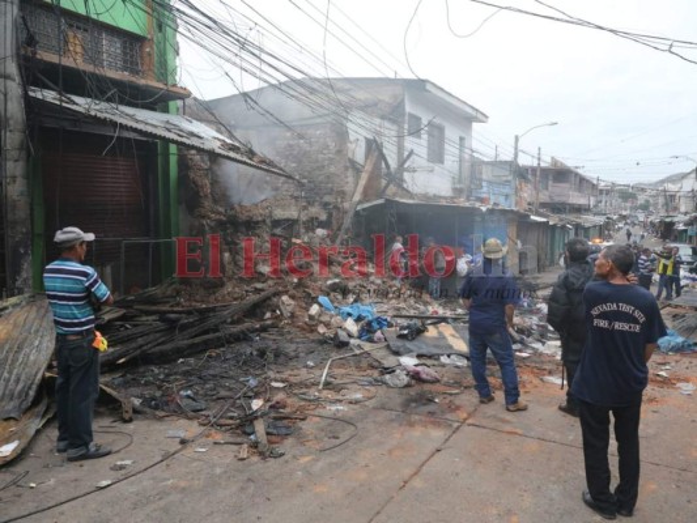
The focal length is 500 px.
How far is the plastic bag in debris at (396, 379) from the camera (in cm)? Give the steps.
Edge pixels: (381, 378), (411, 378)
Physical size: about 35.7 cm
Apparent size = 411 - 381 = 30 px
Distance from the camera = focal length * physical size / apparent size = 500 * 35.7 / 30 = 595.0 cm
